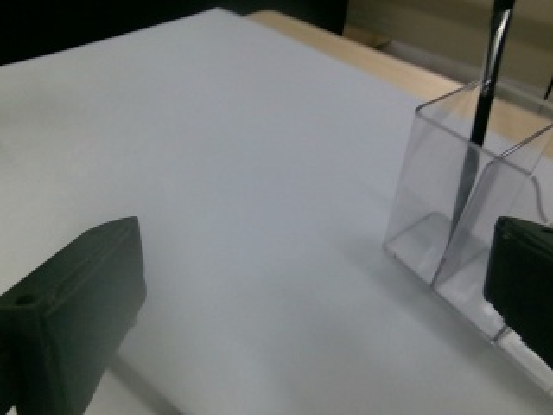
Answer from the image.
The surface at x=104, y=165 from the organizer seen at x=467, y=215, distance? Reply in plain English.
The organizer seen at x=467, y=215 lies at a distance from the surface at x=104, y=165 of about 0.277 meters.

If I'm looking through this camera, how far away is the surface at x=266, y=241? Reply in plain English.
Measured from the camera, the surface at x=266, y=241 is 0.253 meters away.

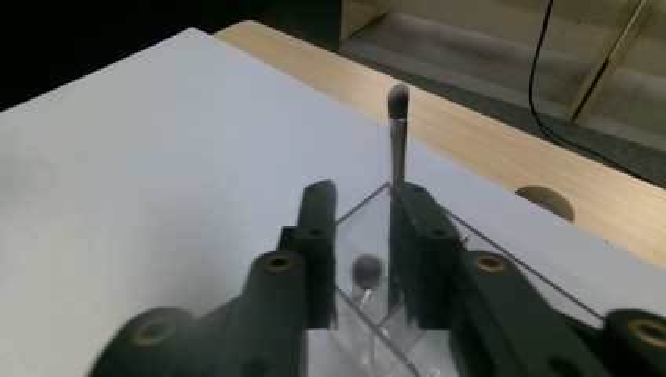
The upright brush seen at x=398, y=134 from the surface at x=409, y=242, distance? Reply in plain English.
The surface at x=409, y=242 lies at a distance from the upright brush seen at x=398, y=134 of about 0.067 meters.

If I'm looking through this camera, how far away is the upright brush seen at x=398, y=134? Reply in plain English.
Measured from the camera, the upright brush seen at x=398, y=134 is 0.140 meters away.

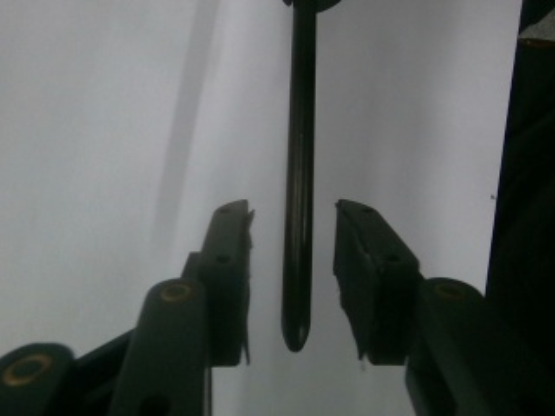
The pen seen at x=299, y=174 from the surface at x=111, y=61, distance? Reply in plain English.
The surface at x=111, y=61 lies at a distance from the pen seen at x=299, y=174 of about 0.105 meters.

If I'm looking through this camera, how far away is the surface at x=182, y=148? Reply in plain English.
Measured from the camera, the surface at x=182, y=148 is 0.150 meters away.

